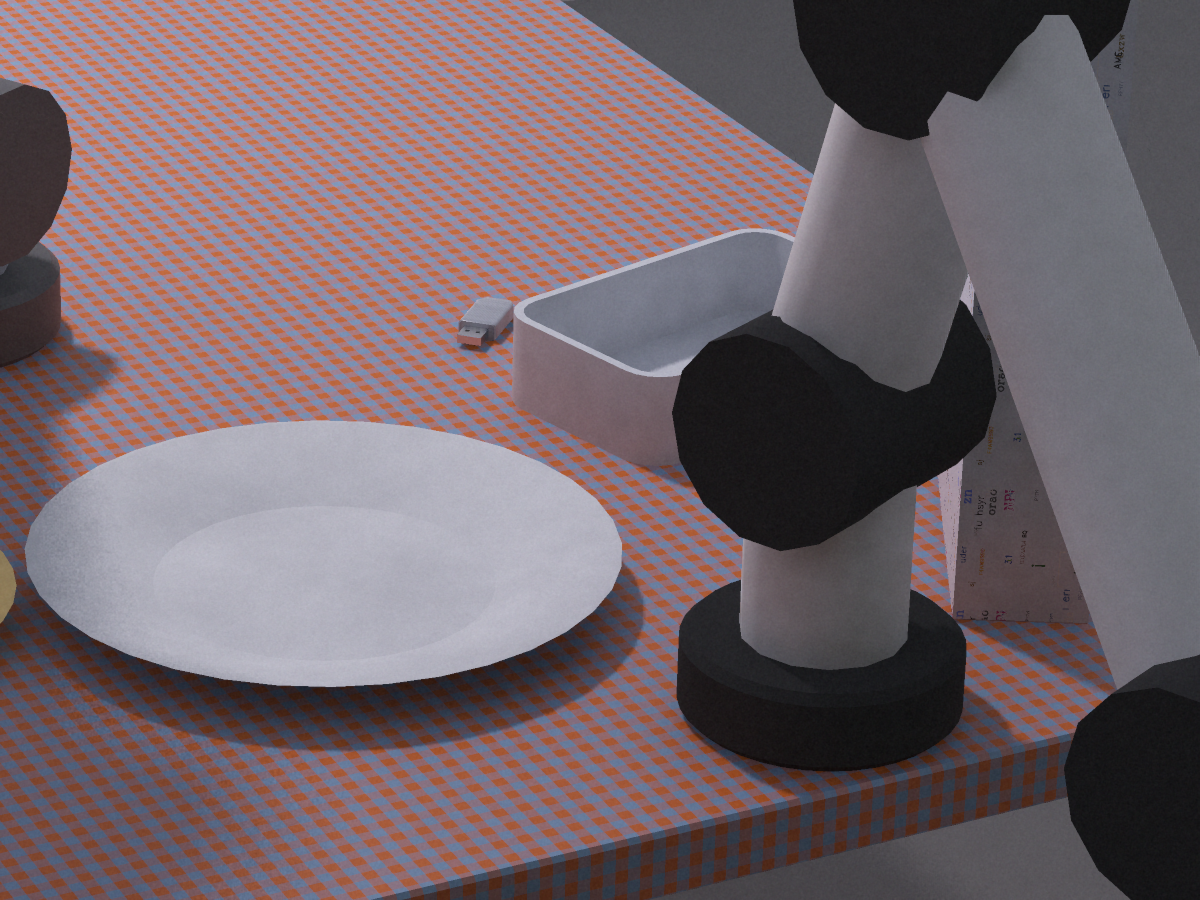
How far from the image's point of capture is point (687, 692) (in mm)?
1881

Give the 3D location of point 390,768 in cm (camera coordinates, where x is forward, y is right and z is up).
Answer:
(185.0, -8.3, -12.6)

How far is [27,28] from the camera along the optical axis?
102.40 inches

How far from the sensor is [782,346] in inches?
70.55

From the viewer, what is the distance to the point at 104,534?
200.4 centimetres

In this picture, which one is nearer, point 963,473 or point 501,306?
point 963,473

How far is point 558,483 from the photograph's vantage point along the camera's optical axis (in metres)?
2.045

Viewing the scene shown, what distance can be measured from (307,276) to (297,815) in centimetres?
53.3

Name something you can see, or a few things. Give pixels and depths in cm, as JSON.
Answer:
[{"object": "USB stick", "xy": [484, 321], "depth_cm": 222.9}]

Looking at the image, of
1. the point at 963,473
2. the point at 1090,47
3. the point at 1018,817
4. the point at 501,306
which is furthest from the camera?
the point at 1018,817

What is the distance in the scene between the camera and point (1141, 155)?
4.192 metres

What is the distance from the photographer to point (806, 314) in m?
1.799

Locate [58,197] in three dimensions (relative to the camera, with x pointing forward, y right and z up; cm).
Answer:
(219.7, -25.5, 11.9)

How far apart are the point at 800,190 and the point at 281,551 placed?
19.76 inches

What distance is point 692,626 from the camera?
189.2 cm

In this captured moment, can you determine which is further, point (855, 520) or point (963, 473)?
point (963, 473)

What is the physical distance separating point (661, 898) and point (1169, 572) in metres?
1.391

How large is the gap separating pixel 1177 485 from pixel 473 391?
0.597 m
